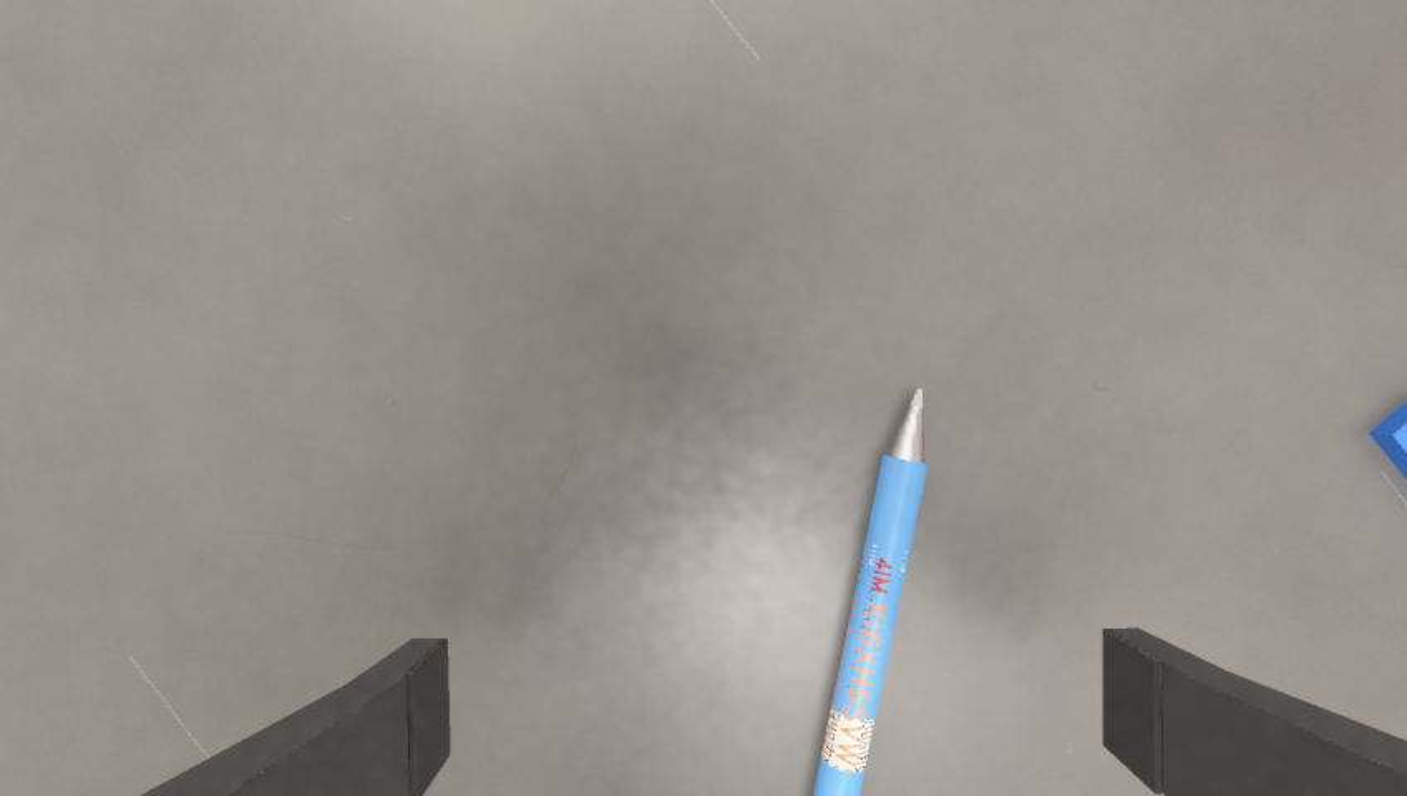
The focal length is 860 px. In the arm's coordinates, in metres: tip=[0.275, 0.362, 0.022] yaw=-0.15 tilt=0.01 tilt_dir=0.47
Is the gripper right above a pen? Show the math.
Pen: pixel (875, 609)
Spot straight below the gripper: (758, 620)
Error right in the picture ≈ 0.023 m
Error up in the picture ≈ 0.004 m
Picture right, in the arm's axes = (cos(yaw), sin(yaw)) = (cos(-0.15), sin(-0.15)) = (0.989, -0.149)
Picture up, in the arm's axes = (-sin(yaw), cos(yaw)) = (0.149, 0.989)
Move = error right · picture right + error up · picture up = 0.023 · (0.989, -0.149) + 0.004 · (0.149, 0.989) = (0.023, 0.001) m
Goal = tip + move = (0.275, 0.362) + (0.023, 0.001) = (0.298, 0.363) m
Distance to move = √(0.023² + 0.001²) = 0.023 m
Lined up (within 0.02 m)? 0.023 ≥ 0.02, so no
